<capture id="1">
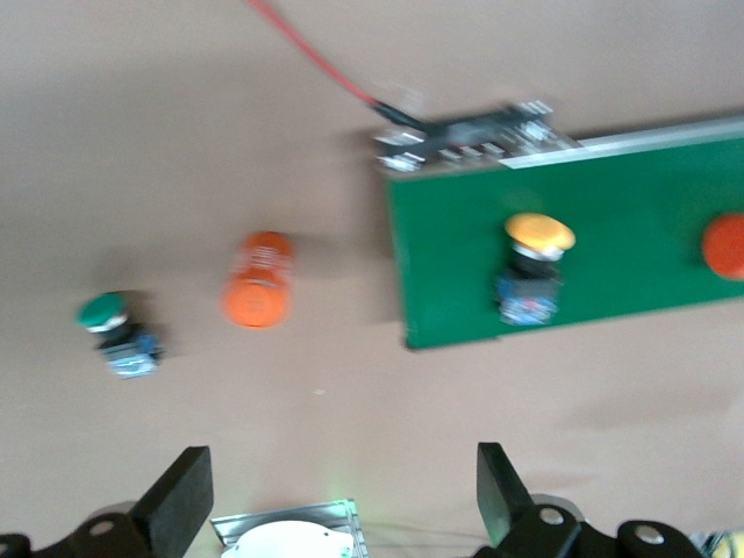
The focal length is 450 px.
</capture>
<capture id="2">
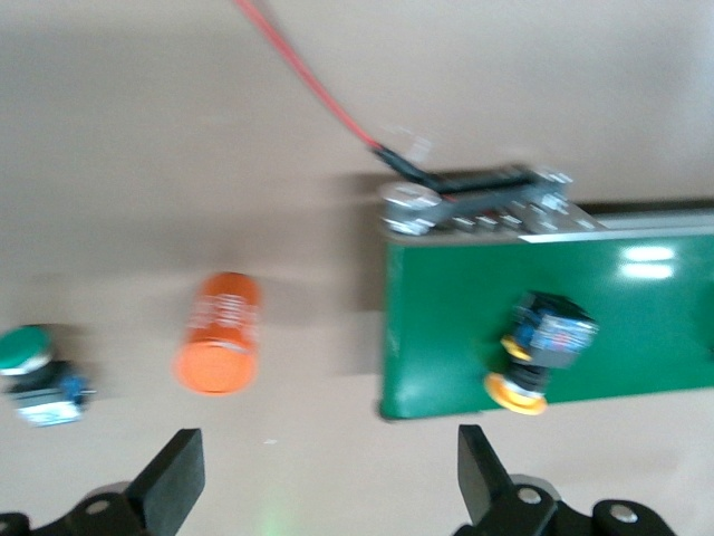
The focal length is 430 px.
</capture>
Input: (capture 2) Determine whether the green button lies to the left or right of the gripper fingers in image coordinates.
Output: Left
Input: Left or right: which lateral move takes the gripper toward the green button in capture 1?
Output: Left
